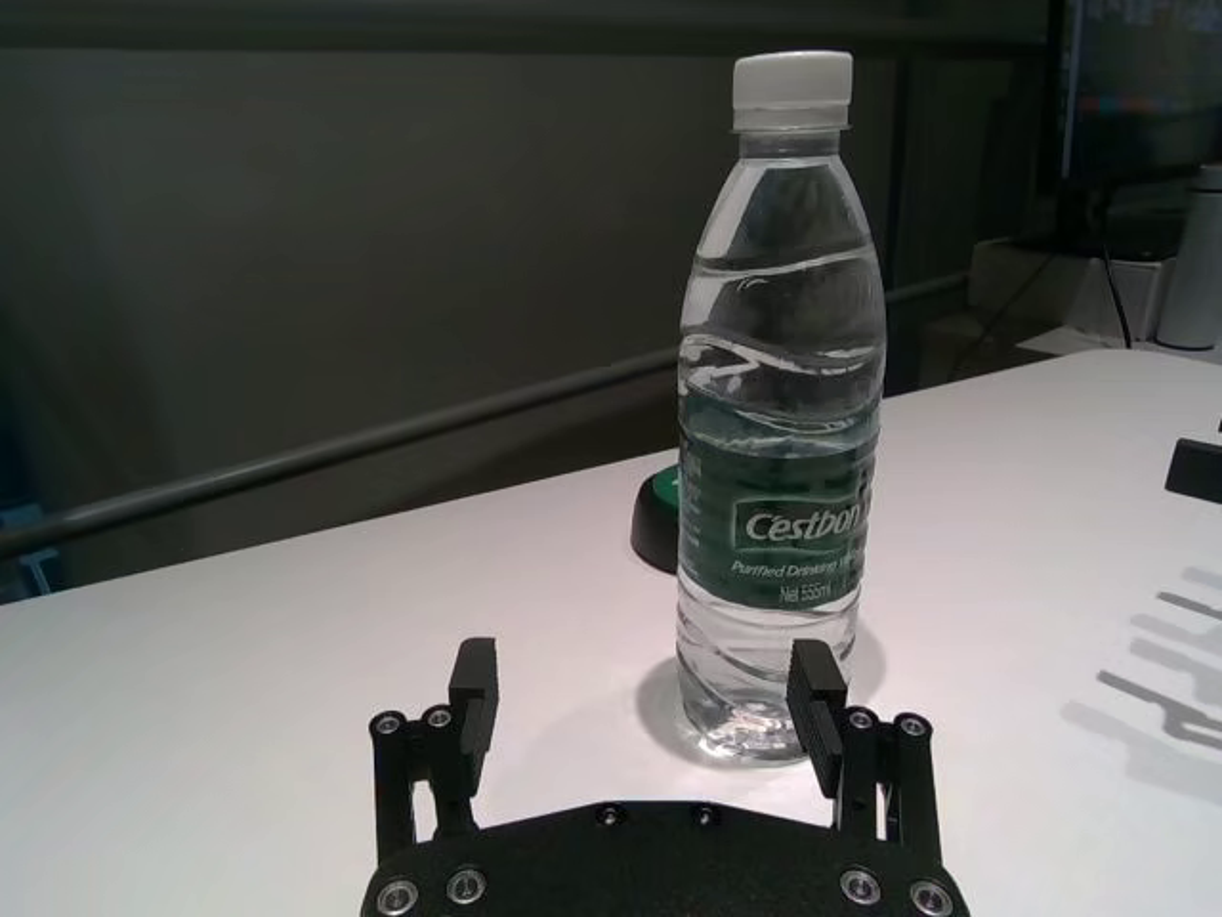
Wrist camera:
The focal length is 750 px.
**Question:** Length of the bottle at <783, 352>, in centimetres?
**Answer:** 23

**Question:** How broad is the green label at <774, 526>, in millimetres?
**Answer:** 59

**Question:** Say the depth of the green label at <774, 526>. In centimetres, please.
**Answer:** 23

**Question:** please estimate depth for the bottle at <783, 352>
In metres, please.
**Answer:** 0.21

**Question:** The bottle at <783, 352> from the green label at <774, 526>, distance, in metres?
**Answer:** 0.05

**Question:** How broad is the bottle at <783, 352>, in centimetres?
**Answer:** 6

